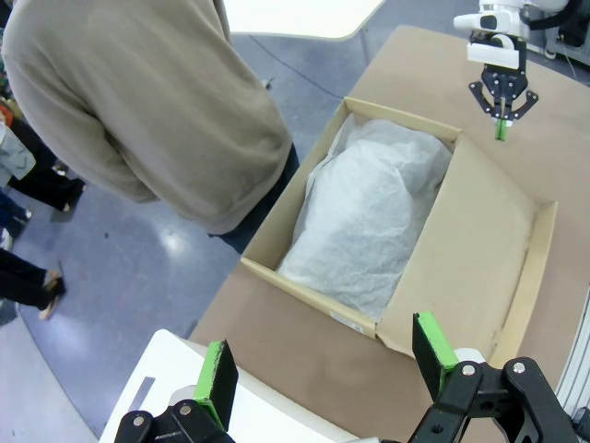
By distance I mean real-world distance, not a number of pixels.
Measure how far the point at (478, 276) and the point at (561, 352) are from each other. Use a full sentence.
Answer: Going straight from the point at (478, 276) to the point at (561, 352) covers 21.2 centimeters.
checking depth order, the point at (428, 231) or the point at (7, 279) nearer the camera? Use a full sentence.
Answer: Between the point at (428, 231) and the point at (7, 279), the one more in the foreground is the point at (428, 231).
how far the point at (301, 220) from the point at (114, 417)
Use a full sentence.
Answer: In the real scene, the point at (301, 220) and the point at (114, 417) are separated by 43.3 centimeters, point to point.
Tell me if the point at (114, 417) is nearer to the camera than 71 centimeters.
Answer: yep
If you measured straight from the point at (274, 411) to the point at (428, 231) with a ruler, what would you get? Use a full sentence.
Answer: The direct distance between the point at (274, 411) and the point at (428, 231) works out to 30.0 centimeters.
